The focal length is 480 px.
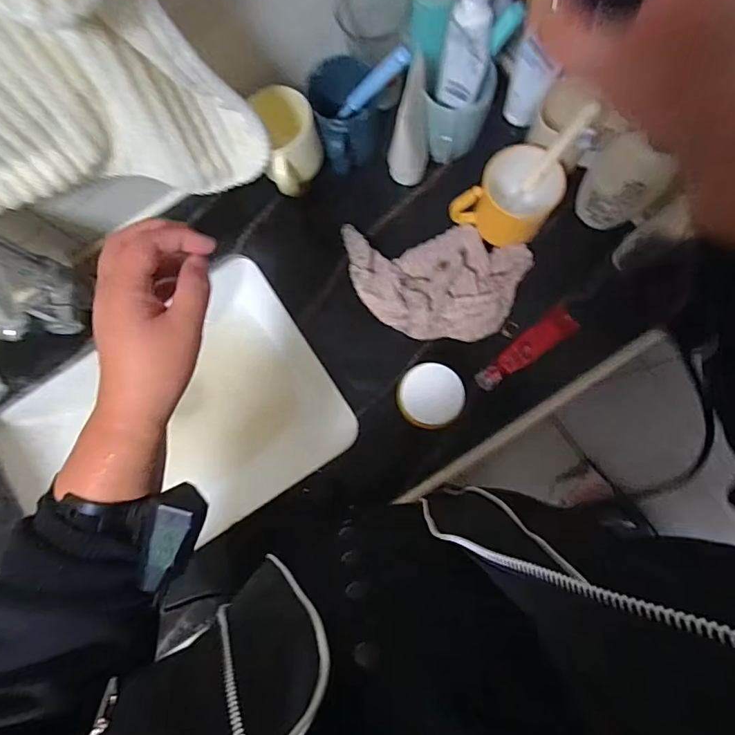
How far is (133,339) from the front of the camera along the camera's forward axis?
295 millimetres

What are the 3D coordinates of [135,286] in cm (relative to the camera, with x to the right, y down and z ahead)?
(-14.6, -5.1, 29.8)

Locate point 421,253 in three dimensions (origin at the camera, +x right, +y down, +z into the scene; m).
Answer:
(0.069, -0.145, 0.612)

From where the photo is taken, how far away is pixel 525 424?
0.56 meters

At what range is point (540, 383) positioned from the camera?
633 millimetres

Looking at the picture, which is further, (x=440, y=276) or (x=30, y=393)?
(x=30, y=393)

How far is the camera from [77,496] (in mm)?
292

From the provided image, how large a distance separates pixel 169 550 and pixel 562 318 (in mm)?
493

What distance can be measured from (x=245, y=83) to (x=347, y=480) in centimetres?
49.4

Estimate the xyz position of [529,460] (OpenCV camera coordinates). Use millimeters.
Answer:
(174, 100, 513)

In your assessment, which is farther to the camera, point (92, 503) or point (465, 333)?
point (465, 333)

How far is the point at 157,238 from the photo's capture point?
31.2cm

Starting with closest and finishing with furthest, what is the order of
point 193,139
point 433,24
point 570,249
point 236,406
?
point 193,139, point 433,24, point 570,249, point 236,406

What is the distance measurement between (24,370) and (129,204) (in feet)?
0.87

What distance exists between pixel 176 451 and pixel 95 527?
45.3 centimetres

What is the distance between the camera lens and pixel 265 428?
0.71 meters

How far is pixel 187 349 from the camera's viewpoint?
0.31 metres

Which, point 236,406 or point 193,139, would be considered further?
point 236,406

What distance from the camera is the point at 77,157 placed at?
48.9cm

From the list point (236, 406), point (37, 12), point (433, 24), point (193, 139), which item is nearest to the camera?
point (37, 12)

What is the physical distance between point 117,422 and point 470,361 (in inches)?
16.10

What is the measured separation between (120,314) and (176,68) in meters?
0.24

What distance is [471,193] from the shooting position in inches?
21.38
